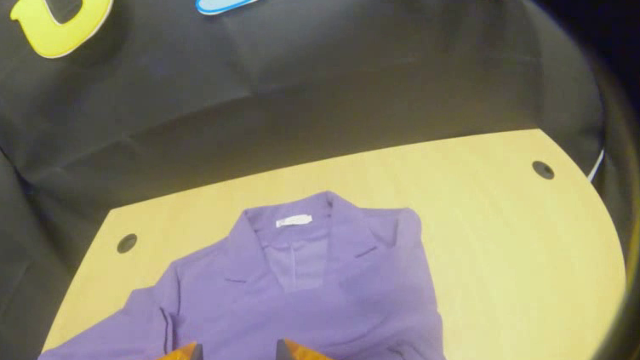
**Question:** How far is the point at x=146, y=149 to the point at x=351, y=252 (centimetres)?
**Answer:** about 49.0 cm

**Question:** how far behind the point at x=351, y=252, depth-wise, is the white label at x=293, y=221 (centimetres)?
**Answer:** about 7.7 cm

**Question:** Which one is closer up, the point at x=53, y=227 or the purple garment at x=316, y=291?
**Answer:** the purple garment at x=316, y=291

**Question:** How far away does the point at x=227, y=297 sit from the point where this was shot (centimetres)?
**Answer:** about 31.6 cm

**Question:** quick q: the point at x=146, y=149 under 80 cm from the cam? Reply YES or NO.
**Answer:** YES

